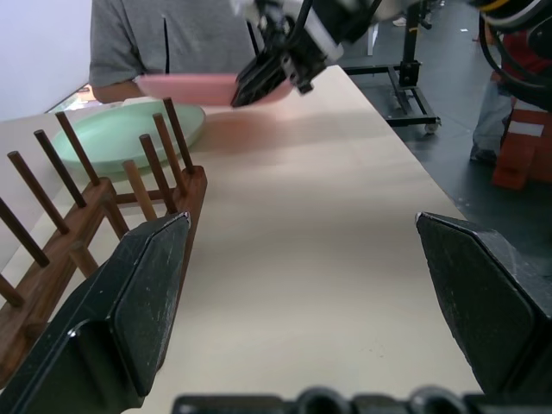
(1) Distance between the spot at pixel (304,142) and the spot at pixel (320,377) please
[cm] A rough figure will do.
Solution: 28 cm
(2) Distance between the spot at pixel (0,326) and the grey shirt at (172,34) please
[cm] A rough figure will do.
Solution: 69 cm
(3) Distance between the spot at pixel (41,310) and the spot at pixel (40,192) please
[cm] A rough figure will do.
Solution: 10 cm
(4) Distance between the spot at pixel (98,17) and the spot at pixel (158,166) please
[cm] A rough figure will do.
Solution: 68 cm
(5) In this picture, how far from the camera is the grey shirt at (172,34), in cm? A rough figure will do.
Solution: 74 cm
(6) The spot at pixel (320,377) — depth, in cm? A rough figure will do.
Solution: 19 cm
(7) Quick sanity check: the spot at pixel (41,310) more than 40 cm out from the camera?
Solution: no
